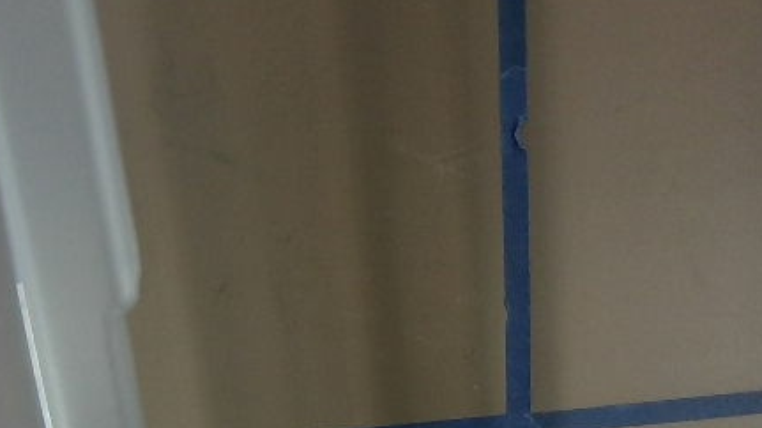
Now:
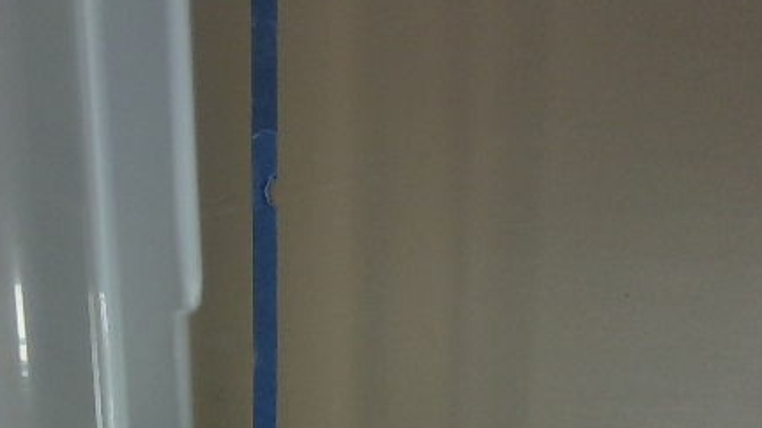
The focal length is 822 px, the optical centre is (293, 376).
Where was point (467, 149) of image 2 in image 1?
[734, 66]
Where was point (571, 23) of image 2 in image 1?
out of view
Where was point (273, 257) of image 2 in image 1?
[524, 205]
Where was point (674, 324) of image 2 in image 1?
out of view
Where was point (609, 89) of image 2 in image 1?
out of view
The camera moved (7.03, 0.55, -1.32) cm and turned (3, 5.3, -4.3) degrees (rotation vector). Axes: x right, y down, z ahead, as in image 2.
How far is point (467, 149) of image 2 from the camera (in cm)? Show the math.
In image 1: (734, 66)
Lens distortion: small
Corrected for the turn = (734, 66) rotated by (-3, -5.3, 4.3) degrees = (653, 156)
Disparity in x = 653 - 467 = 186 px
Pixels from centre = 653 - 293 = 360 px
Depth = (focal length * move right - pixels from centre * move ahead) / disparity = (822 * 7.03 - 360 * (-1.32)) / 186 = (5778.66 - (-475.2)) / 186 = 6253.86 / 186 = 33.6 cm
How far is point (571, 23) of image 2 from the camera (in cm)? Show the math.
In image 1: out of view, so can't triangulate
Depth by eye ≈ 32.7 cm
